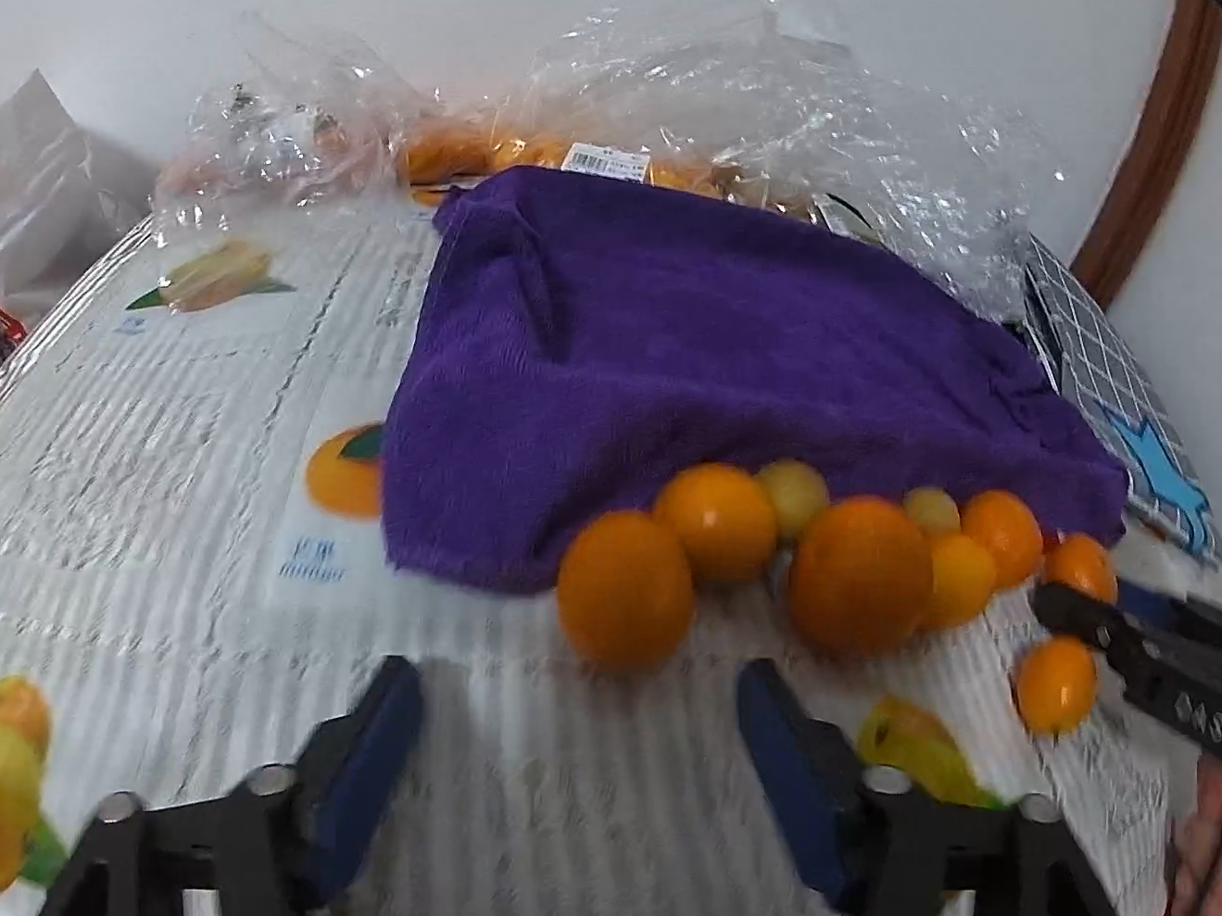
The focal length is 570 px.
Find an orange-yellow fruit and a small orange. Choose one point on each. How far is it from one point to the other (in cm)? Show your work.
Orange-yellow fruit: at (862, 564), depth ≈ 12.8 cm
Small orange: at (625, 594), depth ≈ 11.9 cm
Gap across the image ≈ 6.0 cm
Depth gap = 12.8 − 11.9 = 0.9 cm
Straight-line distance = √(gap across the image² + depth gap²) = √(6.0² + 0.9²) = 6.1 cm
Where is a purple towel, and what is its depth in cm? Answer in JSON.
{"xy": [611, 334], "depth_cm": 22.5}
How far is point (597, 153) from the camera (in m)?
0.341
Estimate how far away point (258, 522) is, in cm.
13.9
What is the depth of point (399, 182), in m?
0.305
